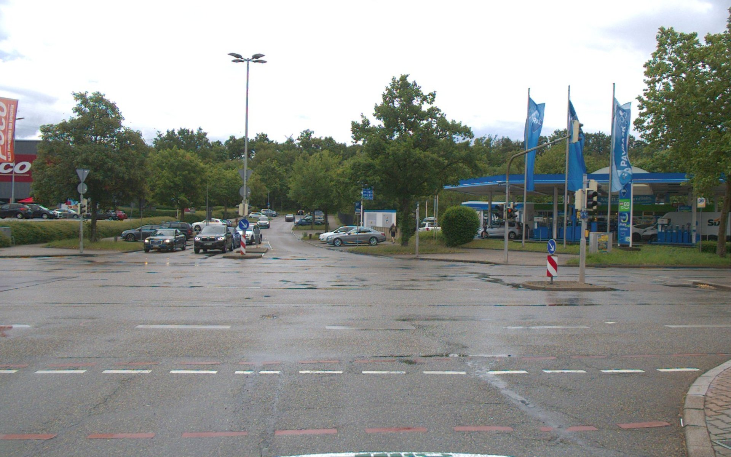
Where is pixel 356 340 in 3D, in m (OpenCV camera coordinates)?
(-0.22, 1.59, 8.89)

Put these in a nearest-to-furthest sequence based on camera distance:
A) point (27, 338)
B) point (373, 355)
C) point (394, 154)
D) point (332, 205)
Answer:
point (373, 355)
point (27, 338)
point (394, 154)
point (332, 205)

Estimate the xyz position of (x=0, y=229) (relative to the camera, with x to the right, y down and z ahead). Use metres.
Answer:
(-22.90, 0.26, 37.95)

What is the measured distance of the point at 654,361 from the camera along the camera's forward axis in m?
7.75

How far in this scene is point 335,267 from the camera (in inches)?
1031

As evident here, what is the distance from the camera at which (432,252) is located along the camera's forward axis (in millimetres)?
39388

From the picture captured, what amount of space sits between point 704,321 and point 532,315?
3.04 m

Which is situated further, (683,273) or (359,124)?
(359,124)

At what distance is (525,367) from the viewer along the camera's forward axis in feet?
24.5

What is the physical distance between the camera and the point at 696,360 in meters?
7.86

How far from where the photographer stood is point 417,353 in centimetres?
805

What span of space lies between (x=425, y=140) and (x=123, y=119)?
20.7 metres

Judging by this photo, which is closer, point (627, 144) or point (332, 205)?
point (627, 144)

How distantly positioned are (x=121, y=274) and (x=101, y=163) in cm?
2004

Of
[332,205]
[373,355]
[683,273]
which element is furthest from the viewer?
[332,205]

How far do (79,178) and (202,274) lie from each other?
20.9m

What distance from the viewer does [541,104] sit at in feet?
137

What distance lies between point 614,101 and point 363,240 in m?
22.4

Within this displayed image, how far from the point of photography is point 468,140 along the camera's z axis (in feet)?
131

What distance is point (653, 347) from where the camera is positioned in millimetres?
8750

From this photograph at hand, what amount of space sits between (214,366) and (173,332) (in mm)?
2378

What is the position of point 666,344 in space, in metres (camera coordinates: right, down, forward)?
(4.31, 1.66, 8.98)

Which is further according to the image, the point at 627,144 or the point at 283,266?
the point at 627,144
